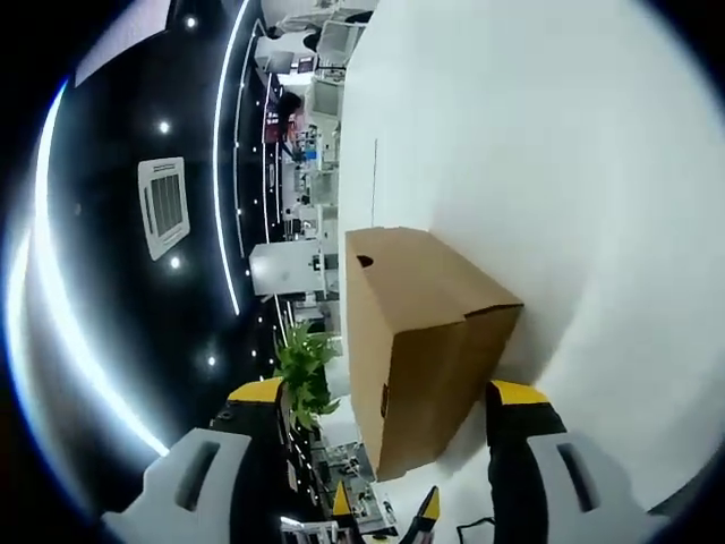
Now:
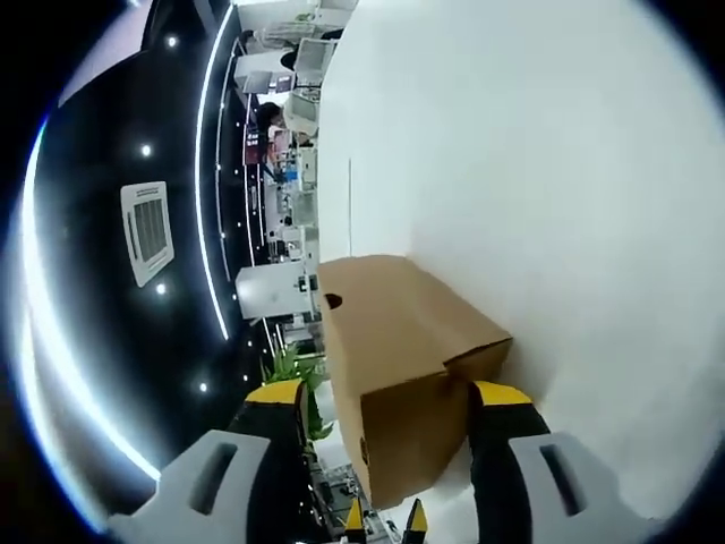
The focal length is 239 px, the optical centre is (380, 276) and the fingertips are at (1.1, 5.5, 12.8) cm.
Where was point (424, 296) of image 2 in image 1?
[445, 263]
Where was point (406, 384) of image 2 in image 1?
[432, 328]
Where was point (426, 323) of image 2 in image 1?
[448, 284]
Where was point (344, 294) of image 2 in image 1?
[375, 256]
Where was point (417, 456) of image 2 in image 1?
[430, 419]
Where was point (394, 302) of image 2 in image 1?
[420, 265]
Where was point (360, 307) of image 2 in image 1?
[390, 267]
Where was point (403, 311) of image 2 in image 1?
[428, 272]
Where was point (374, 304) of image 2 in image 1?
[403, 265]
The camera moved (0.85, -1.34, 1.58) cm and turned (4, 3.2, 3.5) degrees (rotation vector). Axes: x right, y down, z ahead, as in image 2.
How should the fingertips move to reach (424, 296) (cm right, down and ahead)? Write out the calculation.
Same point in image 1: (445, 263)
Lens distortion: small
With the camera's turn undone = (445, 263) rotated by (-4, -3.2, -3.5) degrees = (430, 276)
Disparity in y = 276 - 296 = -20 px
Pixels from centre = 276 - 276 = 0 px
Depth = (focal length * move down - pixels from centre * move ahead) / disparity = (239 * (-1.34) - 0 * 1.58) / (-20) = (-320.26 - 0) / (-20) = -320.26 / (-20) = 16.0 cm
Right of the camera = (x - centre x) * depth / focal length = (424 - 380) * 16.0 / 239 = 2.9 cm
Down from the camera = (y - centre y) * depth / focal length = (296 - 276) * 16.0 / 239 = 1.3 cm
From the fingertips = (right, down, depth) - fingertips = (2.9, 1.3, 16.0) - (1.1, 5.5, 12.8) = (1.8, -4.2, 3.2) cm
Between the fingers? no
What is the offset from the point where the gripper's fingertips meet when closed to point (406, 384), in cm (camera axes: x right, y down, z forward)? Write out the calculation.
Same point in image 1: (432, 328)
Lens distortion: too large to triangulate
Depth ≈ 9.2 cm
Right of the camera ≈ 1.1 cm
Down from the camera ≈ 4.5 cm
From the fingertips = (right, down, depth) - fingertips = (1.1, 4.5, 9.2) - (1.1, 5.5, 12.8) = (0.0, -1.0, -3.6) cm
Between the fingers? maybe
